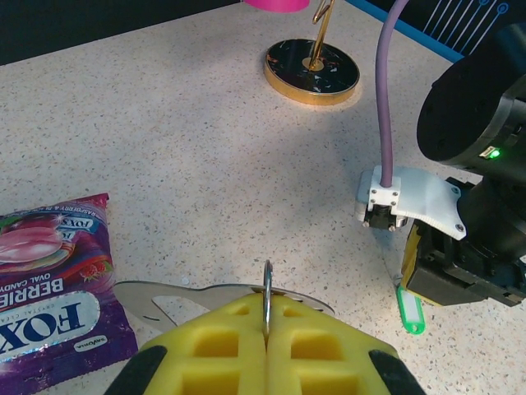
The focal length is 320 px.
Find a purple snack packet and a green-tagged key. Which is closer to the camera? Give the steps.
Purple snack packet: pixel (49, 263), depth ≈ 26.7 cm
Green-tagged key: pixel (409, 309), depth ≈ 31.4 cm
Depths: 26.7 < 31.4
Answer: purple snack packet
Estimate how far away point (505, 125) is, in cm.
14.5
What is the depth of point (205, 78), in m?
0.490
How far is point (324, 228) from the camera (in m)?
0.361
